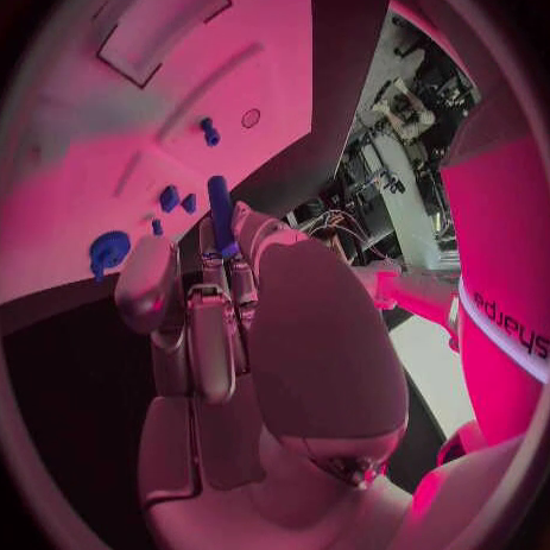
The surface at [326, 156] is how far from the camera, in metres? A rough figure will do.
0.34 m
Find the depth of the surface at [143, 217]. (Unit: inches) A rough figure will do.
6 in
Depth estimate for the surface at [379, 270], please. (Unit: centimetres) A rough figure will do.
41 cm
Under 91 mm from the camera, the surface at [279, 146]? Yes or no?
no
